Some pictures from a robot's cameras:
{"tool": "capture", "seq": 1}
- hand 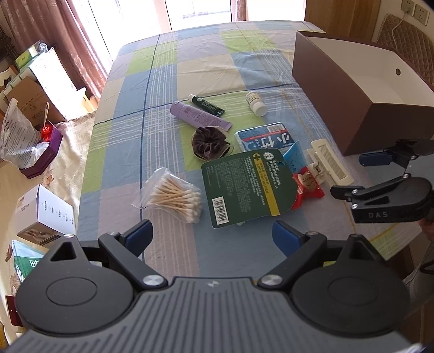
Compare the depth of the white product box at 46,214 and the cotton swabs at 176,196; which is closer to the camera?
cotton swabs
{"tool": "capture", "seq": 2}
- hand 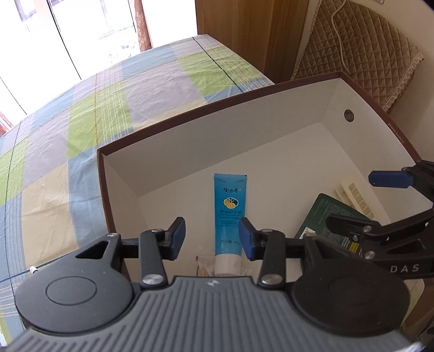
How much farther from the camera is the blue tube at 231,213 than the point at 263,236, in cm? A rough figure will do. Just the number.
14
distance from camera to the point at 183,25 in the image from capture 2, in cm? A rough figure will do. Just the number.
56
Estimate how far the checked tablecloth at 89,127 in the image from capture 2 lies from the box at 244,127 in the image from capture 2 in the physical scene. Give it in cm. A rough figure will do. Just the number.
31
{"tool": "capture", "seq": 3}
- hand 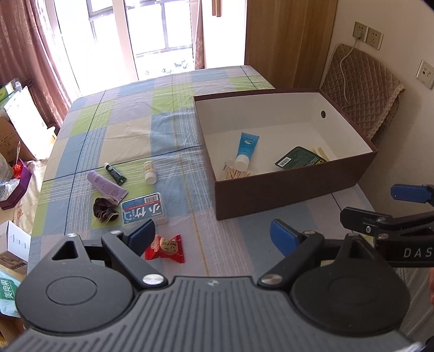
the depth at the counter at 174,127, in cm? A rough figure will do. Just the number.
54
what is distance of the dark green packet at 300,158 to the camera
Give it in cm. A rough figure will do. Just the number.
41
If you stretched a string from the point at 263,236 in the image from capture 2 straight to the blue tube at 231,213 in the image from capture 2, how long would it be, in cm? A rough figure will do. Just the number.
14
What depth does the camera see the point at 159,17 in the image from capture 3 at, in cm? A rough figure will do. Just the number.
233
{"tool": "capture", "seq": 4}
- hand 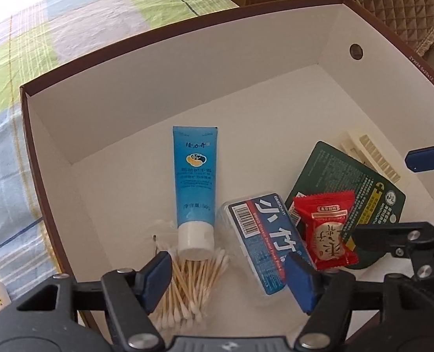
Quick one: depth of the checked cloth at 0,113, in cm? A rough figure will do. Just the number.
30
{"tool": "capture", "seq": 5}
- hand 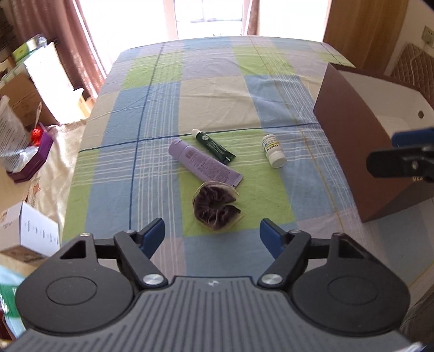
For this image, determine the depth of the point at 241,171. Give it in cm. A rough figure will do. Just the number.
30
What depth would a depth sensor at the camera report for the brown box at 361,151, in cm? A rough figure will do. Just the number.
24
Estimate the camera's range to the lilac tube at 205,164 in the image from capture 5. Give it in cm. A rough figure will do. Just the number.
28
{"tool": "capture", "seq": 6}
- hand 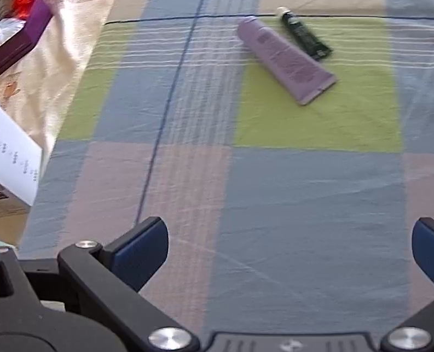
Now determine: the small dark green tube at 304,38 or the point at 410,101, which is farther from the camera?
small dark green tube at 304,38
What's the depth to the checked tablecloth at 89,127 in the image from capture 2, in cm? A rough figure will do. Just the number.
35
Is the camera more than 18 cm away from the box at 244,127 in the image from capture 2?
yes
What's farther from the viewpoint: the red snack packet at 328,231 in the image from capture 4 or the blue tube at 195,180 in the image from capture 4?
blue tube
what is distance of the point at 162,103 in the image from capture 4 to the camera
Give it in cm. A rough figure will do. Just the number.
28
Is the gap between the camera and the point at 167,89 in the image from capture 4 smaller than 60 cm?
yes
